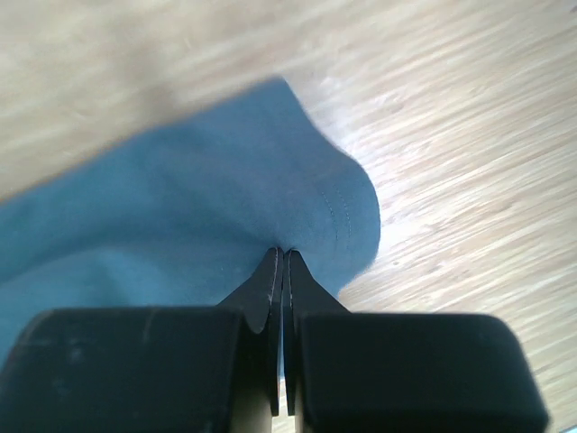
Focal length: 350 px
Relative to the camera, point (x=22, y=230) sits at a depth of 8 inches.
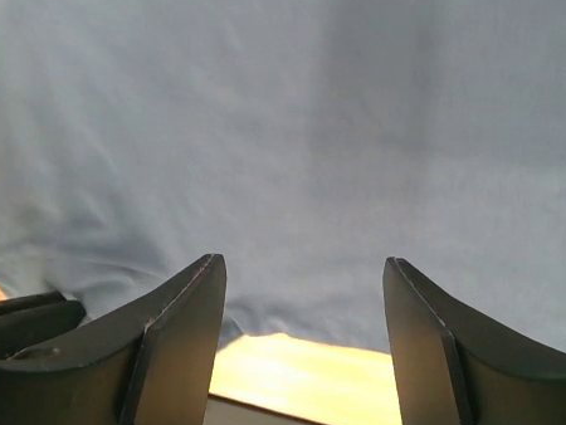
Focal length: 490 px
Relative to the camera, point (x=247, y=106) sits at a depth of 9 inches.
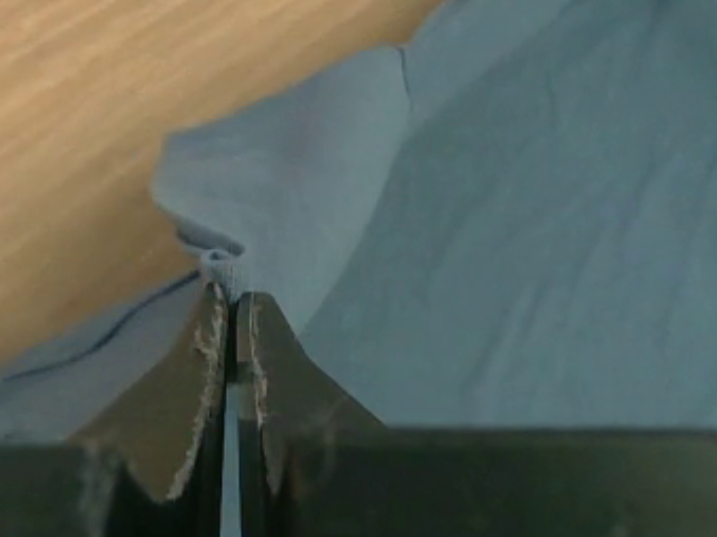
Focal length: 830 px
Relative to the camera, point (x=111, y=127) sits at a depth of 17 inches.
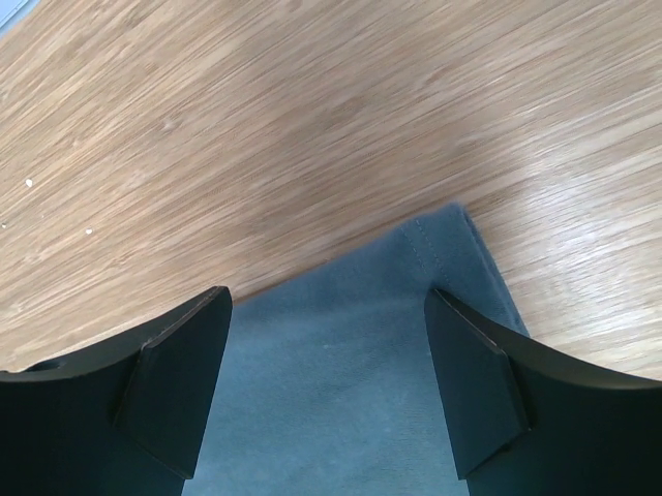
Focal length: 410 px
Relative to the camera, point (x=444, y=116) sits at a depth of 5 inches.
